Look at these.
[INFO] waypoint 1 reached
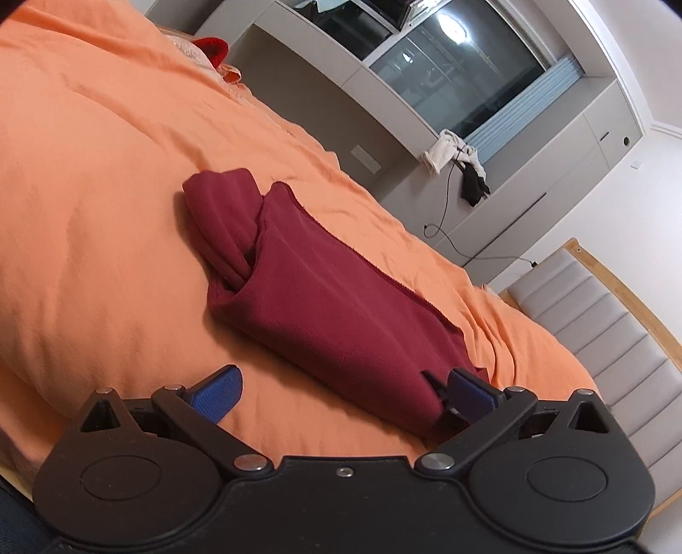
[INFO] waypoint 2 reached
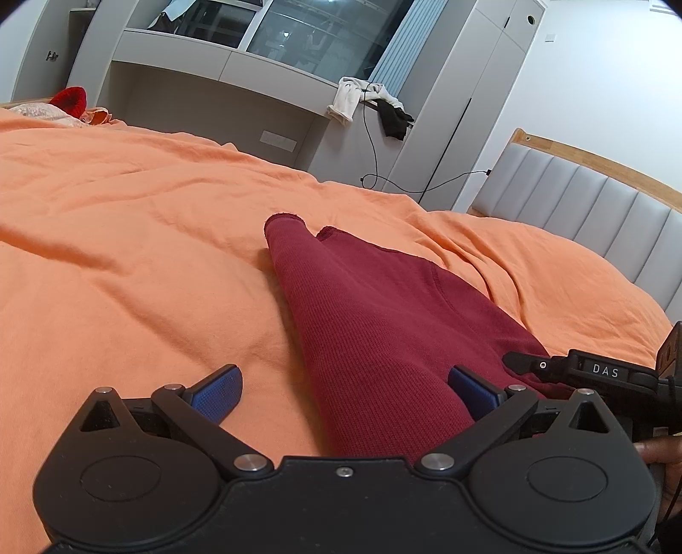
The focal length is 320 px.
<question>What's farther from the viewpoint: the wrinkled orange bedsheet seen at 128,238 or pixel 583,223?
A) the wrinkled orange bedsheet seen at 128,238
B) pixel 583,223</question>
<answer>B</answer>
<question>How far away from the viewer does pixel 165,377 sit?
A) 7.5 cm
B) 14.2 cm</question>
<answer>B</answer>
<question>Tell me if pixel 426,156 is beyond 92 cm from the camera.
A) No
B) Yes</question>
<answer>B</answer>
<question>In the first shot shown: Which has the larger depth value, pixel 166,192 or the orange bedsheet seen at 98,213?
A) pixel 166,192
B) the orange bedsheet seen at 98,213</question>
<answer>A</answer>
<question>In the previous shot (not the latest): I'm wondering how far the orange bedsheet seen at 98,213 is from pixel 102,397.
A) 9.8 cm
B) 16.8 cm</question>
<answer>A</answer>
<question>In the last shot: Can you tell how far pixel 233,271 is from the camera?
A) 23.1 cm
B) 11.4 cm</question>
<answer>A</answer>
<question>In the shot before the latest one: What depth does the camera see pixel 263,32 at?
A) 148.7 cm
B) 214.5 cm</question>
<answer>A</answer>
